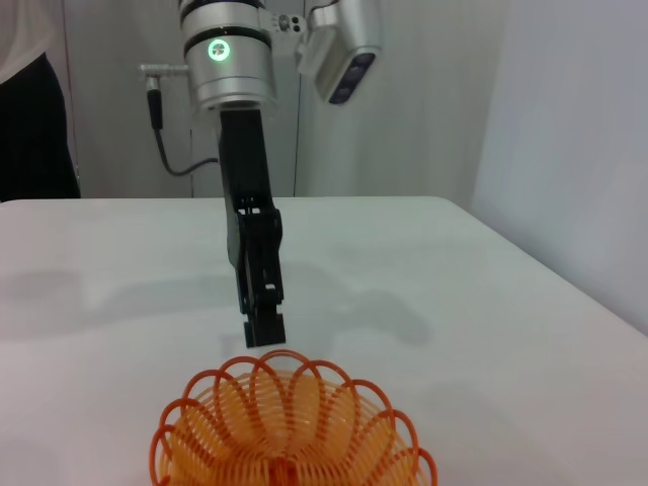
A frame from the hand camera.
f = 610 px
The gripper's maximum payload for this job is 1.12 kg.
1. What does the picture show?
A robot arm with a black gripper is positioned above an orange woven basket on a white table.
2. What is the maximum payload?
1.12 kg
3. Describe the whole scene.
A silver and black robot arm reaches down over a white table, with an orange basket with a looped rim near the front. Pale walls stand behind and to the right of the table. Part of a person in dark clothing is visible at the left edge.
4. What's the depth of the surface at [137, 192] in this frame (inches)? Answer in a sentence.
As far as I can tell, the surface at [137, 192] is 70 in from the camera.
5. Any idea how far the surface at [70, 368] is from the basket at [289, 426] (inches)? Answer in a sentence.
The distance separating the surface at [70, 368] and the basket at [289, 426] is roughly 7 in.
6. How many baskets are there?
One basket.
